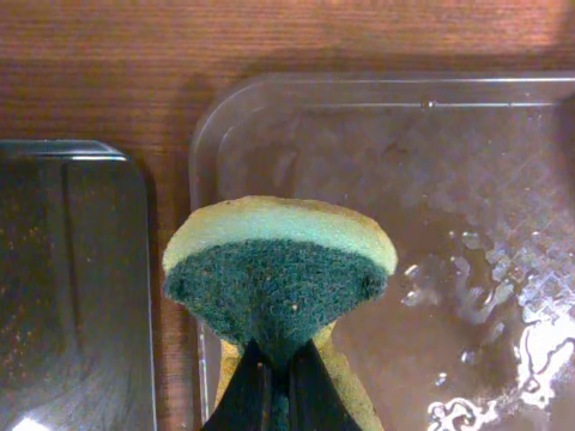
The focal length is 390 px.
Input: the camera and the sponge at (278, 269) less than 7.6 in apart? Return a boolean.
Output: true
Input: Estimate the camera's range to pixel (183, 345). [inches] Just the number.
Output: 9.2
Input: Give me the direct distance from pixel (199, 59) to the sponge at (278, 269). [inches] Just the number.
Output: 6.5
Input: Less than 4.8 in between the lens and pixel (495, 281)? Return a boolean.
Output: false
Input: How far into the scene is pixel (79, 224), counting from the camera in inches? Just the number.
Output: 8.6
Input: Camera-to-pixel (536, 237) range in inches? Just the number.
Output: 9.2
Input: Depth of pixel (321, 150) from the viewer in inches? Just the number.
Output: 8.7
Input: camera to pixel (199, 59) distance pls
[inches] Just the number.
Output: 8.4
